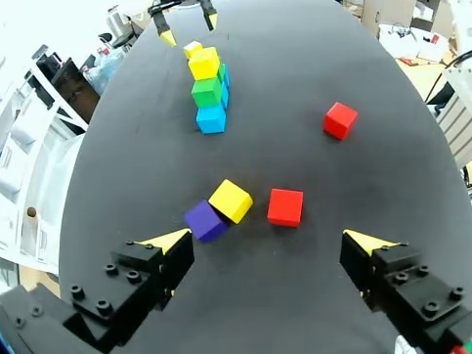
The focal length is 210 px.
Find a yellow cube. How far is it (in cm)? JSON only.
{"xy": [232, 201], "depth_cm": 19.5}
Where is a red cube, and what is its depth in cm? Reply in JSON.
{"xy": [286, 202], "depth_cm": 19.0}
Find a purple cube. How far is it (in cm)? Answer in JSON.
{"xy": [203, 221], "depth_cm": 18.8}
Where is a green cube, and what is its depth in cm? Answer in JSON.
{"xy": [205, 90], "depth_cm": 23.5}
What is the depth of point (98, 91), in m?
1.422
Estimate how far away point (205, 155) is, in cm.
25.9
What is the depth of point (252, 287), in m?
0.178
